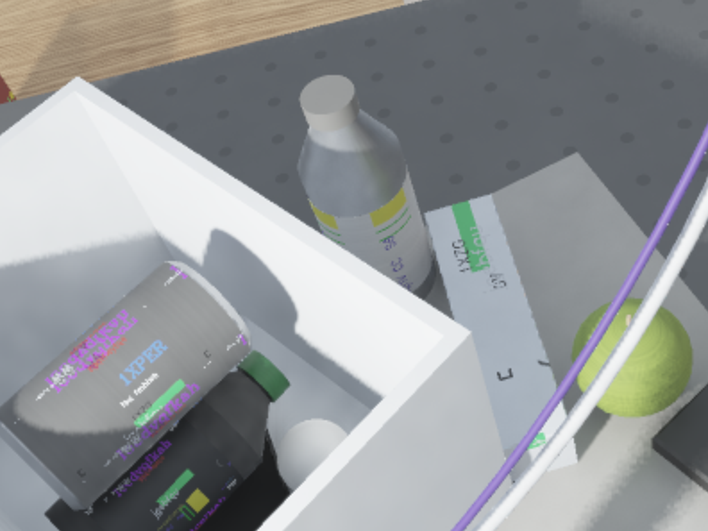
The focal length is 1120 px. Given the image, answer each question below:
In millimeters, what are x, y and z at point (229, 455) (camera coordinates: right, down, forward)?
(-66, 101, 610)

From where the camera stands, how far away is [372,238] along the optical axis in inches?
25.68

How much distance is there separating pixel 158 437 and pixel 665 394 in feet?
0.874

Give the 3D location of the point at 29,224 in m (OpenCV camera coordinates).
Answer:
(-0.187, -0.024, 0.669)

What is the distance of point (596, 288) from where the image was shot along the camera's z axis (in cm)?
68.8

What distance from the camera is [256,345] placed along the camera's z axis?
719 millimetres

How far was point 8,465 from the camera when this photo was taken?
2.324 feet

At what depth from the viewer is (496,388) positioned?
616mm

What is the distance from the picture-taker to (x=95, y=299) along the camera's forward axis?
73.5 cm

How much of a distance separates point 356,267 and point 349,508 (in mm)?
110

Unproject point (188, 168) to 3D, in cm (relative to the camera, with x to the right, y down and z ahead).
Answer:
(-8.5, -5.0, 59.1)

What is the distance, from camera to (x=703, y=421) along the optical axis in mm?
602

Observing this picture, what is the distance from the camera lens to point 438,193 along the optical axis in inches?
30.13

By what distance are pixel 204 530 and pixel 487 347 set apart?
18.8 cm

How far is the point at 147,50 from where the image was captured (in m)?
2.375
